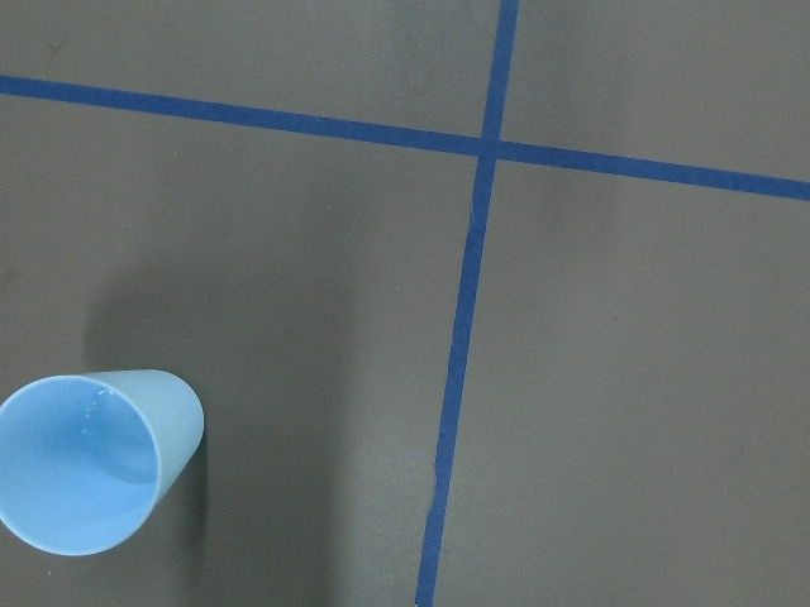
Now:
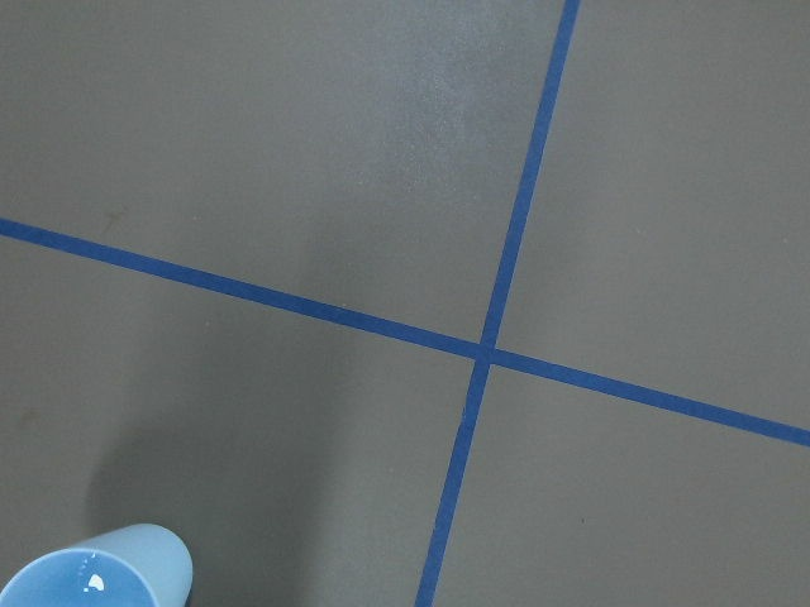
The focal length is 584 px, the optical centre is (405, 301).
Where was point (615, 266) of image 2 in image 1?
[632, 26]
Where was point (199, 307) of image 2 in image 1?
[164, 137]
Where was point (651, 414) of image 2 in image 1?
[686, 193]
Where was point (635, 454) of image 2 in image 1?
[671, 241]
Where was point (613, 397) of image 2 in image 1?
[640, 180]
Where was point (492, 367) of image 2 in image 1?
[498, 162]
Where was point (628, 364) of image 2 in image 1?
[655, 140]
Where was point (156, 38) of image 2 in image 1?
out of view
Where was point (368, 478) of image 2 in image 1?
[375, 299]
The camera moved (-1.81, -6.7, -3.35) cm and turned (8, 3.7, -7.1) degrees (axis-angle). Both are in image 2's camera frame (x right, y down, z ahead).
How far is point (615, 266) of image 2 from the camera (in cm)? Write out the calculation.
In image 1: (632, 26)
Lens distortion: small
Without the rotation = (632, 26) rotated by (-8, -3.7, 7.1) degrees = (605, 150)
Parallax in y = 150 - 266 = -116 px
Pixels from centre = 150 - 301 = -151 px
Depth = (focal length * move down - pixels from centre * move ahead) / parallax = (584 * (-6.7) - (-151) * (-3.35)) / (-116) = (-3912.8 - 505.85) / (-116) = -4418.65 / (-116) = 38.1 cm
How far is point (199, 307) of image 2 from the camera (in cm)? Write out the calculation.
In image 1: (164, 137)
Lens distortion: small
Without the rotation = (164, 137) rotated by (-8, -3.7, 7.1) degrees = (145, 188)
Parallax in y = 188 - 307 = -119 px
Pixels from centre = 188 - 301 = -113 px
Depth = (focal length * move down - pixels from centre * move ahead) / parallax = (584 * (-6.7) - (-113) * (-3.35)) / (-119) = (-3912.8 - 378.55) / (-119) = -4291.35 / (-119) = 36.1 cm
